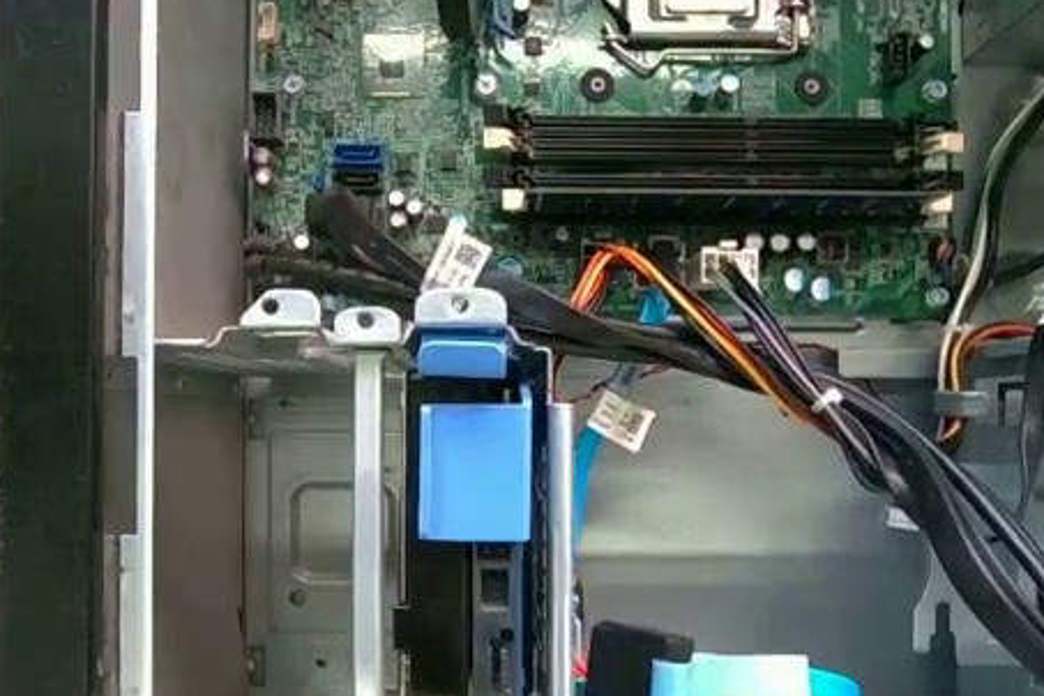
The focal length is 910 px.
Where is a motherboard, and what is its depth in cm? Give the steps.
Pixel: (671, 47)
Endpoints: (252, 80), (952, 80)
Apparent size = 952 - 252 = 700 px
Real size ≈ 24.5 cm
Depth = focal length · real size / apparent size = 910 · 24.5 / 700 = 31.9 cm
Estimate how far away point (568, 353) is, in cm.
26.0
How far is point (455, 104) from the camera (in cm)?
31.5
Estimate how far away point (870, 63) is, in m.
0.317
